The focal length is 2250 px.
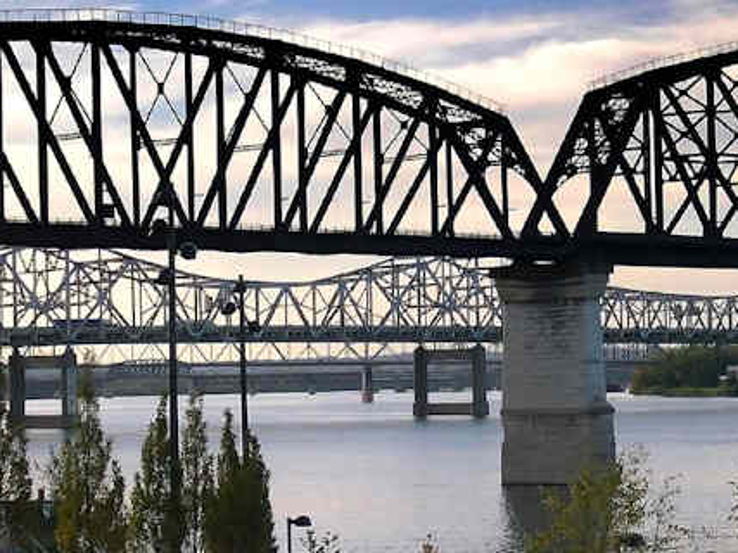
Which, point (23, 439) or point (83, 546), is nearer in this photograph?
point (83, 546)

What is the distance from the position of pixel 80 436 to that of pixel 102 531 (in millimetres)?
7459

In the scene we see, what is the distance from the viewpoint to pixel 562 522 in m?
47.6

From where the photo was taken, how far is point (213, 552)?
54.2 m

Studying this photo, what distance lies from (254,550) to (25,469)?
12.7 meters

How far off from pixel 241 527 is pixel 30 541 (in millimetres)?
12477

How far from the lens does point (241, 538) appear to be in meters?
54.0

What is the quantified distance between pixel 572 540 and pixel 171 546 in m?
10.3

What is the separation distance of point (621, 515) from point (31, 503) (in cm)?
2355

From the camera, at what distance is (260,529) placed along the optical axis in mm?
54327

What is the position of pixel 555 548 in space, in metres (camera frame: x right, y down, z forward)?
(5.75, 8.39, 69.12)

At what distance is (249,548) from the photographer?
177 ft

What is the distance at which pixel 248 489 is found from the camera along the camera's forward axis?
54.1m

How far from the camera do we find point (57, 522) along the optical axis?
2280 inches

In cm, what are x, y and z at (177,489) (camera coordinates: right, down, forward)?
(-444, 495, 5238)

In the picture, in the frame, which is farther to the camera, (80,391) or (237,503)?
(80,391)

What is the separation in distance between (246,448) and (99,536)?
4.06 m

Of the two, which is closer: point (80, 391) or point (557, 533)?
point (557, 533)

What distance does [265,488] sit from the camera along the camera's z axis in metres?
55.5

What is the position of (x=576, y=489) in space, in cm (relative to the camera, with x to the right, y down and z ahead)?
(450, 463, 4863)

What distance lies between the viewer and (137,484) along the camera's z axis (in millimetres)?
56187
